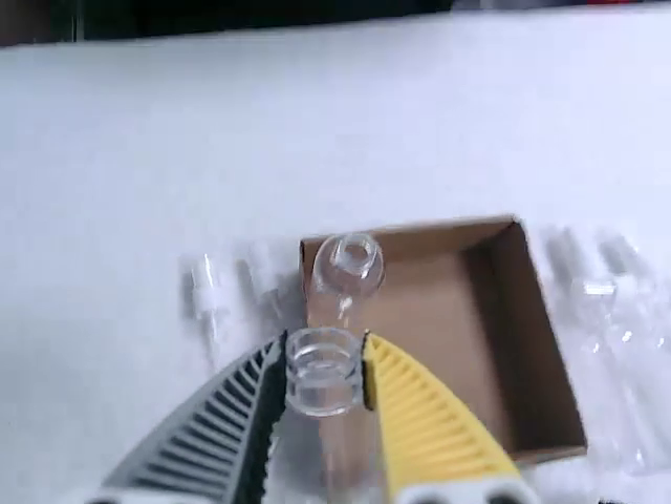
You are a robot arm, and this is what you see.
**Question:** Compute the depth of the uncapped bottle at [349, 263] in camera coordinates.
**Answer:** 0.286 m

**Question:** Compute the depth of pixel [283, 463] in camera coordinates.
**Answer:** 0.305 m

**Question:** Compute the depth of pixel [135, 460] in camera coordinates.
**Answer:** 0.083 m

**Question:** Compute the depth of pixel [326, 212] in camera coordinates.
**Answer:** 0.363 m

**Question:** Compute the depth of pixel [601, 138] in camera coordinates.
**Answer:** 0.398 m

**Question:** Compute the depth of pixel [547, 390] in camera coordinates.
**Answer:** 0.305 m

